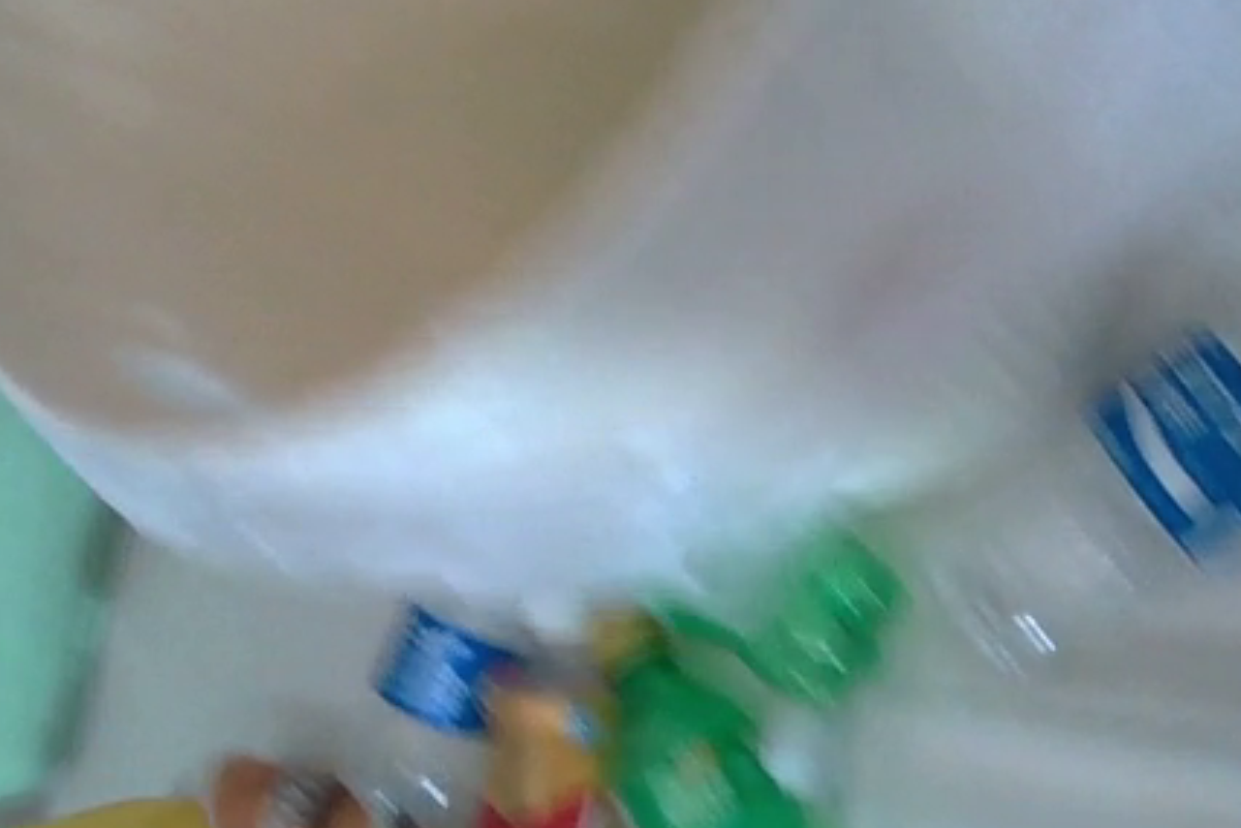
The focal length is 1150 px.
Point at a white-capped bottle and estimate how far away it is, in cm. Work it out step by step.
Location: (1207, 451)
Edges: (1117, 385), (1234, 547)
Size in pixels = √((1234 − 1117)² + (547 − 385)²) = 200 px
Actual size ≈ 6.0 cm
Depth = focal length × actual size ÷ size in pixels = 1150 × 6.0 ÷ 200 = 34.5 cm
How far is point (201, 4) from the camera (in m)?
0.310
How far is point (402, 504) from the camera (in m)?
0.191
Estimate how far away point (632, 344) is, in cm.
17.3
